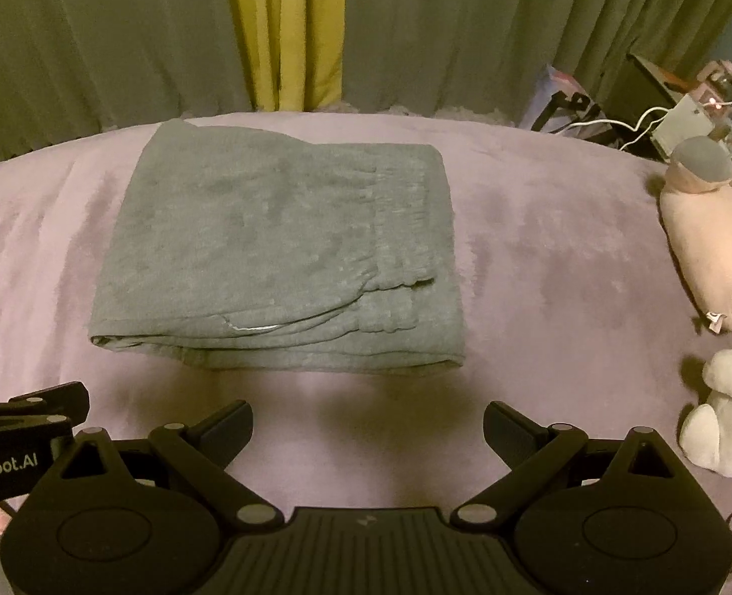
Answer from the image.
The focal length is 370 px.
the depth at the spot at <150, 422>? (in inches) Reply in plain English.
The spot at <150, 422> appears at a camera distance of 11.8 in.
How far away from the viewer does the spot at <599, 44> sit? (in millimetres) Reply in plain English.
Measured from the camera, the spot at <599, 44> is 970 mm away.
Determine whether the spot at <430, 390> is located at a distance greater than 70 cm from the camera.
No
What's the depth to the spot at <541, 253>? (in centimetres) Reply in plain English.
The spot at <541, 253> has a depth from the camera of 42.1 cm.
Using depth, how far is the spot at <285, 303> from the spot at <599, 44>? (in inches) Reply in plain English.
The actual distance between the spot at <285, 303> and the spot at <599, 44> is close to 59.9 in.
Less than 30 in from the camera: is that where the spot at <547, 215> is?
Yes
